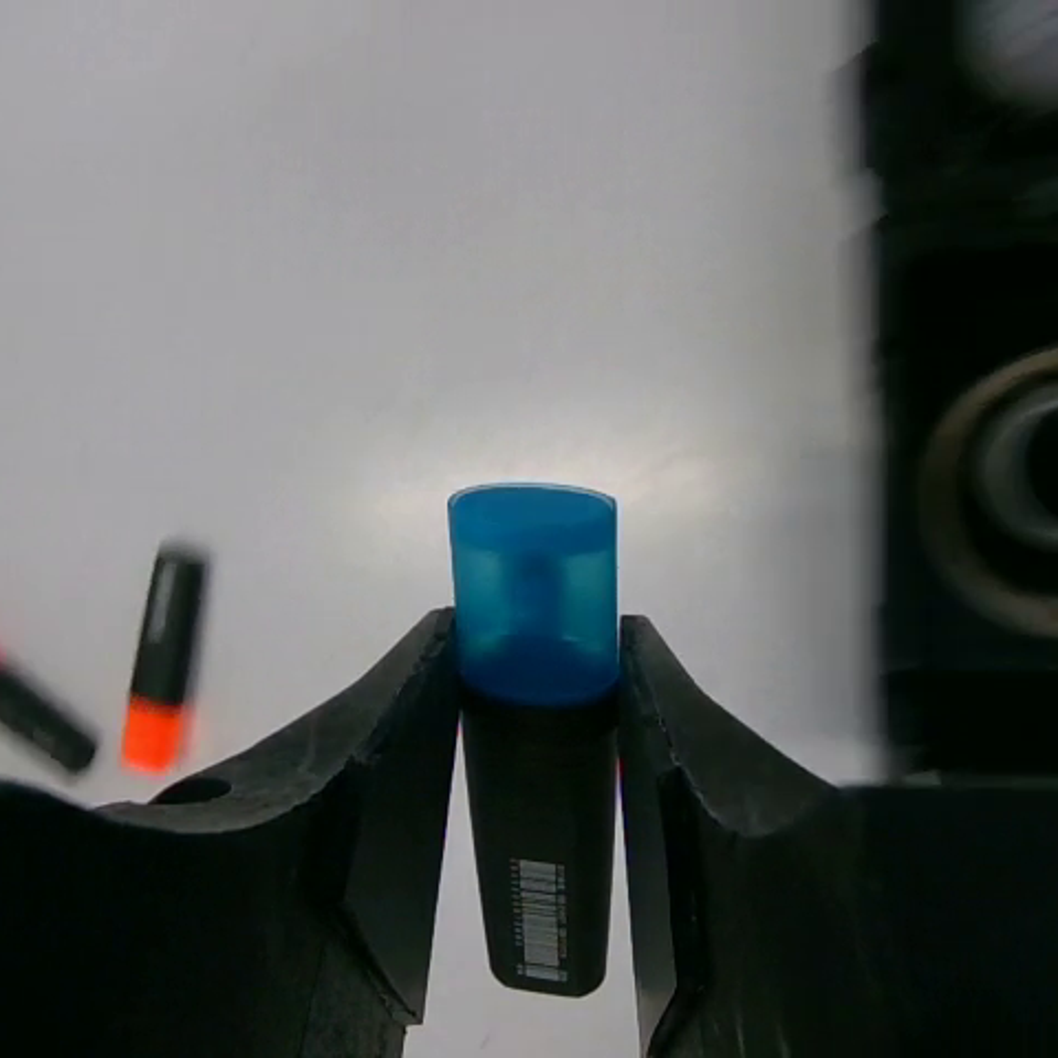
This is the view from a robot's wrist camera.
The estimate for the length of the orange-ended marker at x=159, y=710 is 0.11 metres.
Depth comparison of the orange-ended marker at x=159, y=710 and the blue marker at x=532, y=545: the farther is the orange-ended marker.
